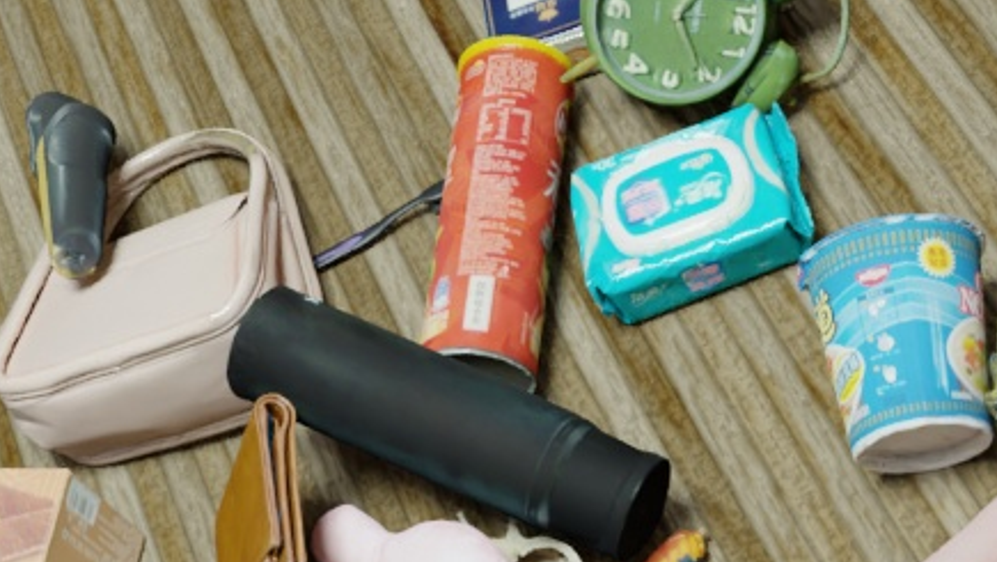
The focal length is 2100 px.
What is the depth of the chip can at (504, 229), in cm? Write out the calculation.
Edges: (520, 36), (480, 362)
Actual span across the view ≈ 19.0 cm
Span in pixels = √((520 − 480)² + (362 − 36)²) = 328 px
Distance = focal length × actual span ÷ span in pixels = 2100 × 19.0 ÷ 328 = 121.6 cm
